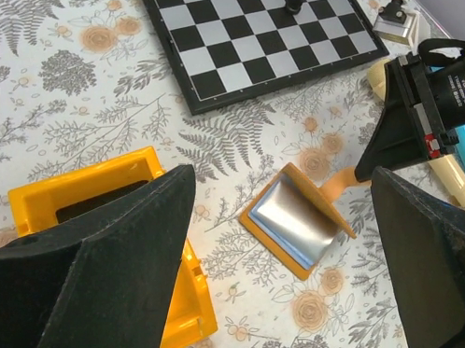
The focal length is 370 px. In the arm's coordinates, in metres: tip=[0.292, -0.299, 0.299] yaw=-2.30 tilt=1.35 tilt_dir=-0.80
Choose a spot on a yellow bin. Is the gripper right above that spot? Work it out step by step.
Yellow bin: pixel (42, 204)
Spot straight below the gripper: (206, 259)
Error right in the image ~ -0.149 m
Error up in the image ~ 0.030 m
Image right, in the arm's axes = (cos(yaw), sin(yaw)) = (cos(-2.30), sin(-2.30)) = (-0.666, -0.746)
Image up, in the arm's axes = (-sin(yaw), cos(yaw)) = (0.746, -0.666)
Move = error right * image right + error up * image up = -0.149 * (-0.666, -0.746) + 0.030 * (0.746, -0.666) = (0.122, 0.091) m
Target = tip + move = (0.292, -0.299) + (0.122, 0.091) = (0.414, -0.208) m
Distance to move = sqrt(0.122**2 + 0.091**2) = 0.152 m
Lined up (within 0.02 m)? 0.152 >= 0.02, so no
